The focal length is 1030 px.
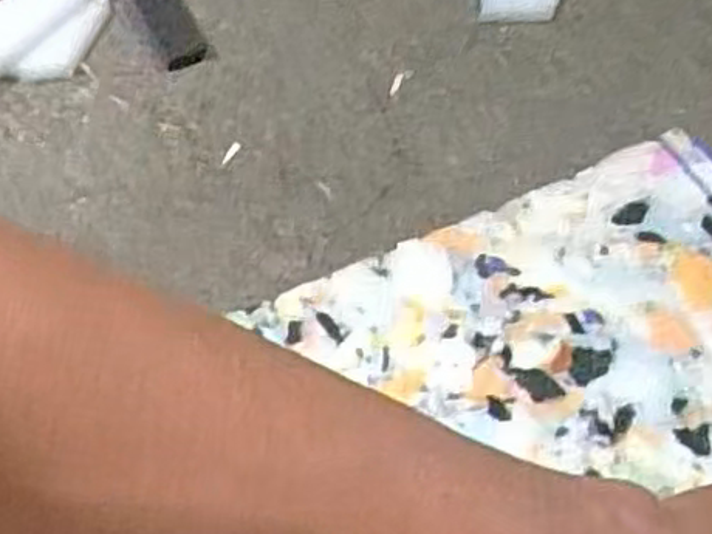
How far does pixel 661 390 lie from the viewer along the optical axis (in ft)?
1.28

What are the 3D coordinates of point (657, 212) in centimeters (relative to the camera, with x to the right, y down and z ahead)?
(12.9, -2.3, 44.5)

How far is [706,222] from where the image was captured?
1.446 ft

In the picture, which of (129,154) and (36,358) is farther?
(129,154)

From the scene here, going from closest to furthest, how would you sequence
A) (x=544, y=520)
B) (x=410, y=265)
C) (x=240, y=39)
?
(x=544, y=520) → (x=410, y=265) → (x=240, y=39)

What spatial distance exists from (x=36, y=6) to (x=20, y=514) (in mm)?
397

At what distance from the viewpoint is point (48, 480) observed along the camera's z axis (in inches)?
8.46

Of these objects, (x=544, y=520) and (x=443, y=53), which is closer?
(x=544, y=520)

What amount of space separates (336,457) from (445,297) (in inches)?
7.07

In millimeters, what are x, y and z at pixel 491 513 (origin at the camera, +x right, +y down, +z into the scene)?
(34, 62, 262)

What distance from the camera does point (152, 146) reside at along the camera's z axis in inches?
20.02

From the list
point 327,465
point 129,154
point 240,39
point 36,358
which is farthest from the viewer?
point 240,39

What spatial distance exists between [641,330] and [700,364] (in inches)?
0.99

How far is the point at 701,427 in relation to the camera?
0.38 metres

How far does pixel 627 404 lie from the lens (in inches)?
15.20

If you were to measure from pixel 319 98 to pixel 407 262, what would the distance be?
0.466 feet

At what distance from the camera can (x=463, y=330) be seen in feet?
1.33

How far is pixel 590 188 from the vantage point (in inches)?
17.93

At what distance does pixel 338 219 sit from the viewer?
1.578 feet

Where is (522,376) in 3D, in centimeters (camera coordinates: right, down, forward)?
(6.3, 4.1, 39.4)

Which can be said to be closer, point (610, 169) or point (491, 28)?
point (610, 169)

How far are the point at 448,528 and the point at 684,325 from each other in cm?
19.3

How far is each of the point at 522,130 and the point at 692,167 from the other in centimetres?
8.9
